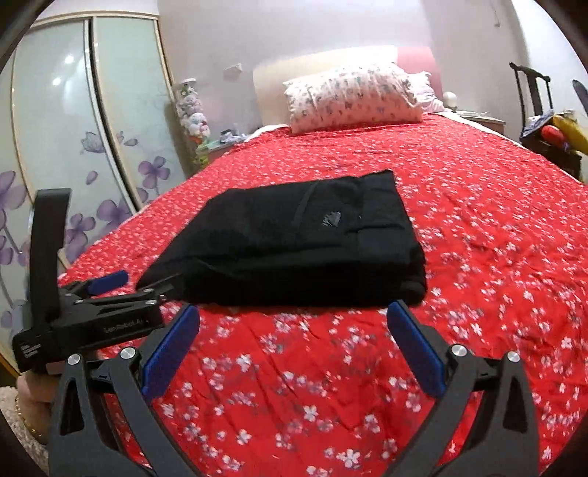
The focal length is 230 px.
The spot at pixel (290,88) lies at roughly 1120 mm from the camera.
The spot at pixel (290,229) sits 228 mm from the camera.
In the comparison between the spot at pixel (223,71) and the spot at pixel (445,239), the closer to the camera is the spot at pixel (445,239).
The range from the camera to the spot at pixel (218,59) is 1505 mm.
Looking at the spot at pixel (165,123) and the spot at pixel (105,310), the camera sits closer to the spot at pixel (105,310).
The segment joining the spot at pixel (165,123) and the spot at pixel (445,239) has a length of 2322 mm.
